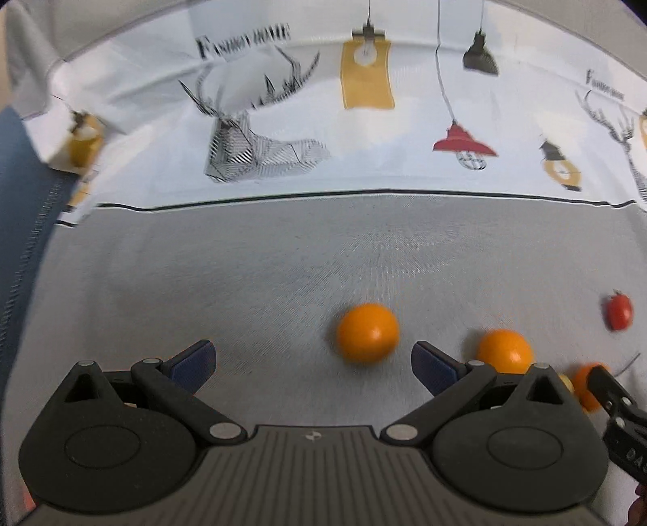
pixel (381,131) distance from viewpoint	29.4 centimeters.
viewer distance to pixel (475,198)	25.0 centimeters.
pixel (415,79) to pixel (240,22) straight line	22.1 centimeters.
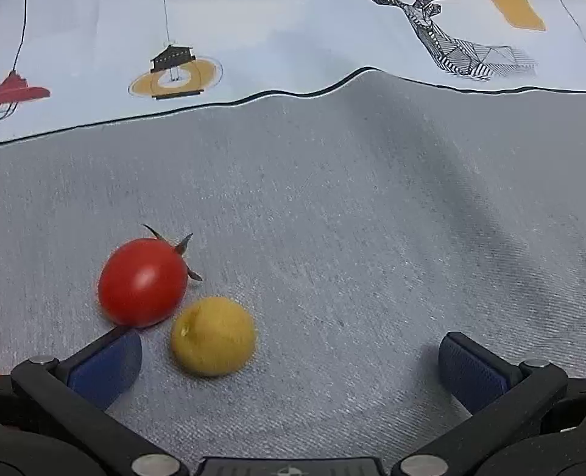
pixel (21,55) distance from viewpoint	32.3 centimeters.
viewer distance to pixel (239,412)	13.0 centimeters.
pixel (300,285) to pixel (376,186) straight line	7.0 centimeters.
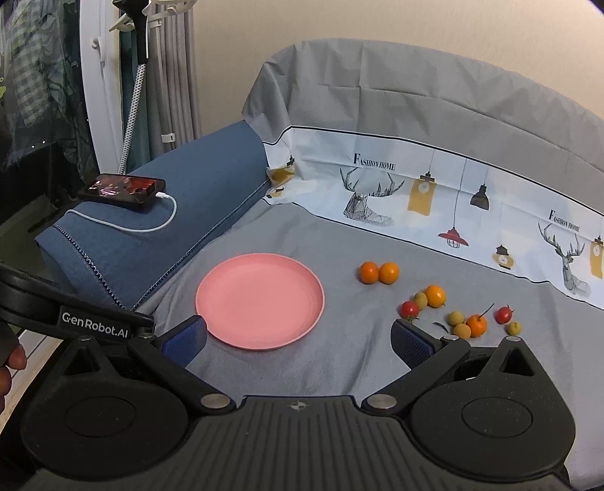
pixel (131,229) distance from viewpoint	35.3 centimeters.
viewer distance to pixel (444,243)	59.8 centimeters.
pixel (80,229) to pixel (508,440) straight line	46.7 centimeters.
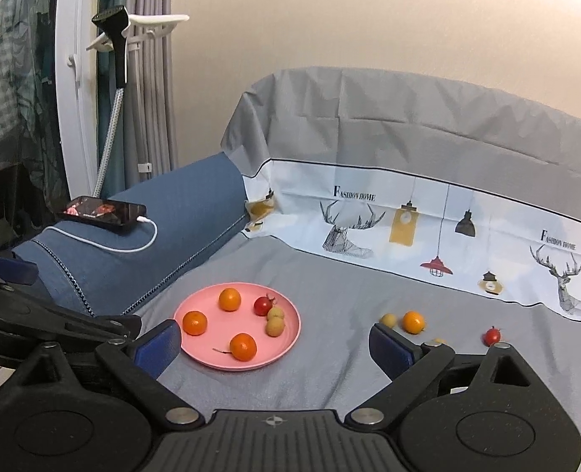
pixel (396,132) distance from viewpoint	73.3 centimeters.
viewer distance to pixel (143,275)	48.0 centimeters.
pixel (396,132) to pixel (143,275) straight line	65.8 centimeters.
